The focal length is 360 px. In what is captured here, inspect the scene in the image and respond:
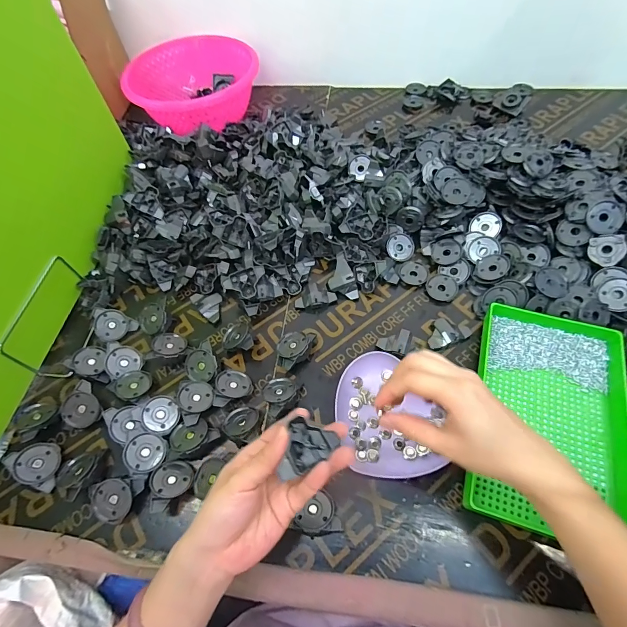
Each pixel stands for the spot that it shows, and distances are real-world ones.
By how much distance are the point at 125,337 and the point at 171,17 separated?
0.660 meters

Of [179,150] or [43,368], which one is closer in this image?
[43,368]

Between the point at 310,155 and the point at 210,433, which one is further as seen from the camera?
the point at 310,155

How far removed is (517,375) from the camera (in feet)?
1.411

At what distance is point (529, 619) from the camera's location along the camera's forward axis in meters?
0.320

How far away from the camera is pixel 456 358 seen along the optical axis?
1.515 ft

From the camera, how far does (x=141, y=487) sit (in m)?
0.386

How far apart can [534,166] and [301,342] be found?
410 mm

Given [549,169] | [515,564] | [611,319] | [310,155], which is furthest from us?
[310,155]

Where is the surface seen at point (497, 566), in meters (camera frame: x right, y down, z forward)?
(0.180, 0.247, 0.348)

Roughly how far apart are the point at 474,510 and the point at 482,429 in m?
0.173

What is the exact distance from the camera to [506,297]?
1.539ft

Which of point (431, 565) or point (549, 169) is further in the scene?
point (549, 169)

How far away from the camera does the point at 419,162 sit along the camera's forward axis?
54.9 centimetres

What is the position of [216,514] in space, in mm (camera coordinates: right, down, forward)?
(-75, 156, 277)

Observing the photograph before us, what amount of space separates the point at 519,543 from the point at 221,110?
30.58 inches

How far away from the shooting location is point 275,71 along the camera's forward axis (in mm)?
785

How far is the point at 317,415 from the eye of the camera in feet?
1.421

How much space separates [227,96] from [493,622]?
81.8 centimetres

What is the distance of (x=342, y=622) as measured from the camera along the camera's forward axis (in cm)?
39.3

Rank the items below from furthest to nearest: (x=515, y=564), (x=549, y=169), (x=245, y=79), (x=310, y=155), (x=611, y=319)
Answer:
(x=245, y=79) → (x=310, y=155) → (x=549, y=169) → (x=611, y=319) → (x=515, y=564)

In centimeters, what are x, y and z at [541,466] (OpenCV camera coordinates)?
(16.3, 10.9, 25.4)

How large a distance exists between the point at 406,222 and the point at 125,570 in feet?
1.807
